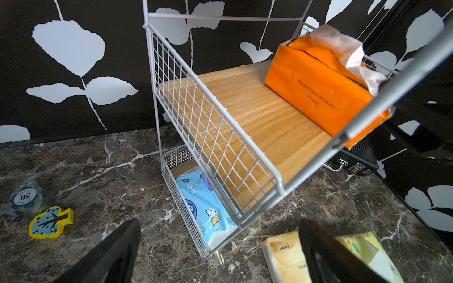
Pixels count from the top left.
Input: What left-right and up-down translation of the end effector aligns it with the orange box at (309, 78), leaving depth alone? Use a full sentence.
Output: Centering the claw on the orange box means moving it 0.119 m to the right and 0.058 m up.
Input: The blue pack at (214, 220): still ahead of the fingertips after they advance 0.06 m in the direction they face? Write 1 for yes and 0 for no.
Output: 1
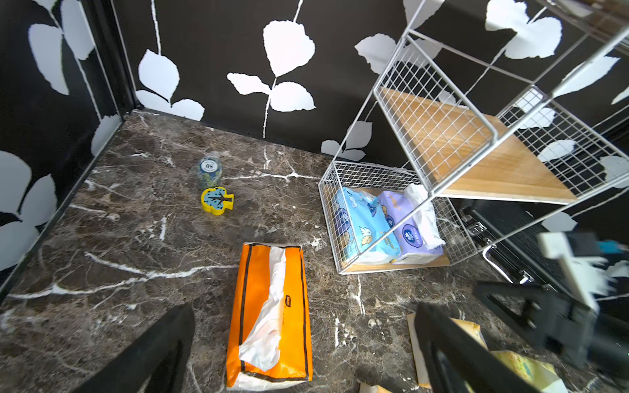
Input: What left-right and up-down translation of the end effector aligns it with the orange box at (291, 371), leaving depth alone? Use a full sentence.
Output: Centering the claw on the orange box means moving it 0.019 m to the left and 0.190 m down.
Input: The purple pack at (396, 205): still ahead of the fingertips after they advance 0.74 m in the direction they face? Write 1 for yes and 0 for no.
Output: 0
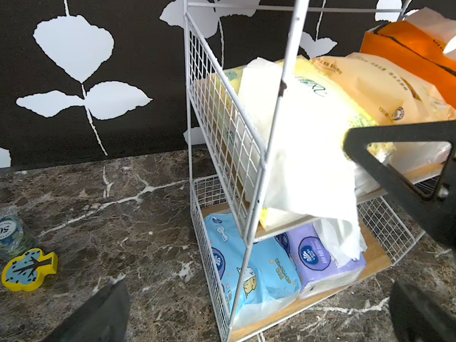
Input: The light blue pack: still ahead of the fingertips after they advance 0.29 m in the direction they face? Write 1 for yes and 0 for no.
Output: 0
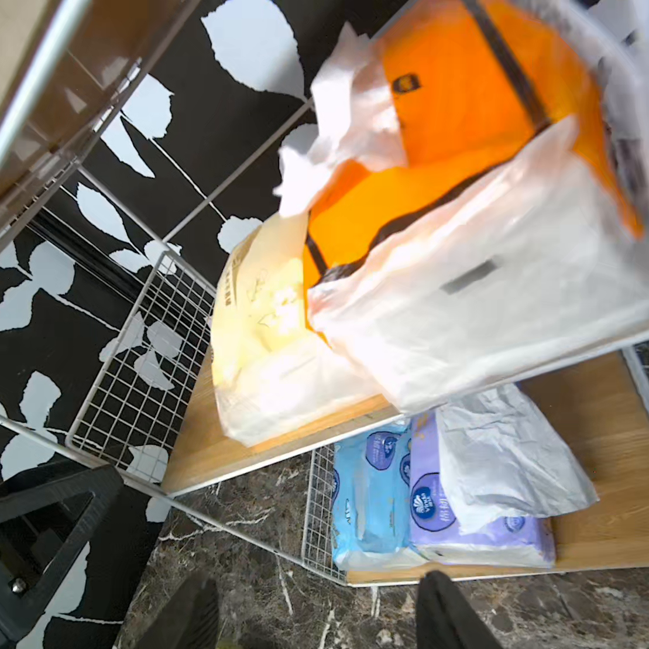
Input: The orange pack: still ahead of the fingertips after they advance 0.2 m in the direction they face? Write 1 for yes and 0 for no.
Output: 0
